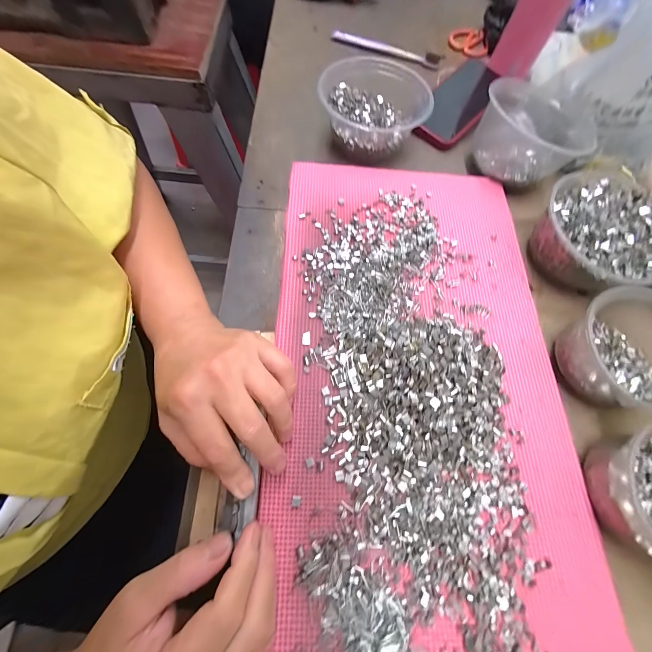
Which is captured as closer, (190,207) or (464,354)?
(464,354)

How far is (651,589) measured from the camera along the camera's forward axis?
22.6 cm

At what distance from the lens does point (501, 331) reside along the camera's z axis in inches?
11.11

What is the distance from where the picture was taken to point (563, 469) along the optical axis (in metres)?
0.243

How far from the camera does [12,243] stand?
0.481 ft

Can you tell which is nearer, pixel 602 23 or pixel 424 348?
pixel 424 348

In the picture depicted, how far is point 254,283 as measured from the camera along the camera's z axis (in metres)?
0.295

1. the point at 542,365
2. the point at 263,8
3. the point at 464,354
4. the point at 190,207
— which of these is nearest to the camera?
the point at 464,354

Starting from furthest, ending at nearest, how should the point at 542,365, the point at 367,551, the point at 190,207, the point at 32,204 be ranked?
the point at 190,207 > the point at 542,365 > the point at 367,551 > the point at 32,204

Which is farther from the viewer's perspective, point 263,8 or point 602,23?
point 263,8

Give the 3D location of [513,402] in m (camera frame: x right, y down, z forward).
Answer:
(0.174, 0.071, 0.257)

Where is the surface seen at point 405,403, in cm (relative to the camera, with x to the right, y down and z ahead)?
(6.6, 6.4, 23.1)

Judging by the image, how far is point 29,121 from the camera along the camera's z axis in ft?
0.608

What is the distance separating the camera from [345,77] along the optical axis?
355 millimetres

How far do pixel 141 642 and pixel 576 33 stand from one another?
0.922m

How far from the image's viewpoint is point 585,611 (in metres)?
0.208

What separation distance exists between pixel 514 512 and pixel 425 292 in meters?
0.202

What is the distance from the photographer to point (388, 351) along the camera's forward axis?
0.829 feet

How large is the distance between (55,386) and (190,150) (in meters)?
0.618

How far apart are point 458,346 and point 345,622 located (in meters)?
0.222

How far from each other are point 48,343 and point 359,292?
0.236m

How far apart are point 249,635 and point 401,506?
122mm

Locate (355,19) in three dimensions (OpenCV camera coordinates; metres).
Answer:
(0.055, -0.571, 0.517)
